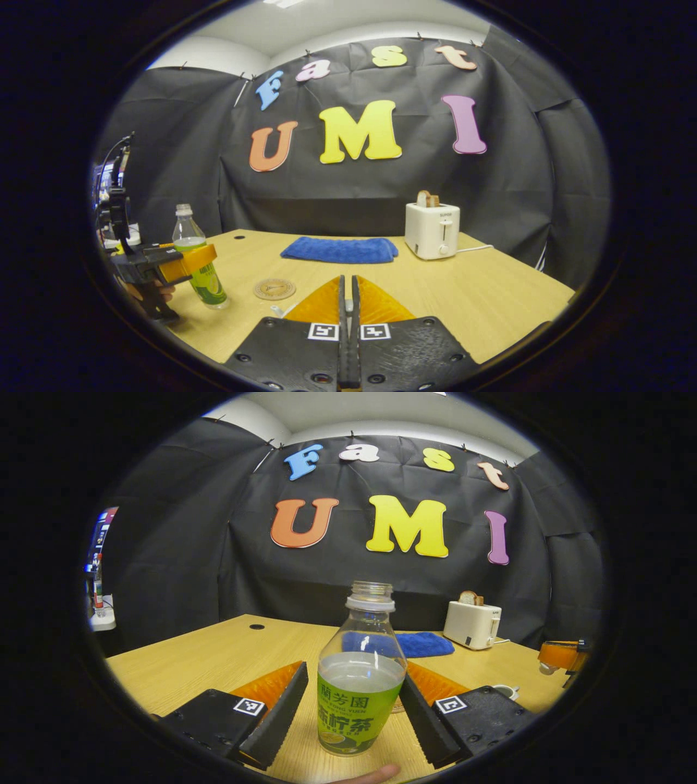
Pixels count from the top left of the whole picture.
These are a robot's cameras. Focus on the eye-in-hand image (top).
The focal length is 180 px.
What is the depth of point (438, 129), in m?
0.59
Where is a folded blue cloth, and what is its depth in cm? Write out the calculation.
Position in the image: (338, 250)
Endpoints: (284, 249), (398, 251)
Size in pixels = √((398 − 284)² + (251 − 249)²) = 114 px
Physical size ≈ 38.2 cm
Depth = focal length × physical size / size in pixels = 180 × 38.2 / 114 = 60.3 cm
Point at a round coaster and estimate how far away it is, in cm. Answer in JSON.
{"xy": [274, 288], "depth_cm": 33.9}
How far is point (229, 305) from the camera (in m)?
0.25
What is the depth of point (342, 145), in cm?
75.6
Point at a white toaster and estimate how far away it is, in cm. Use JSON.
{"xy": [432, 231], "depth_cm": 45.7}
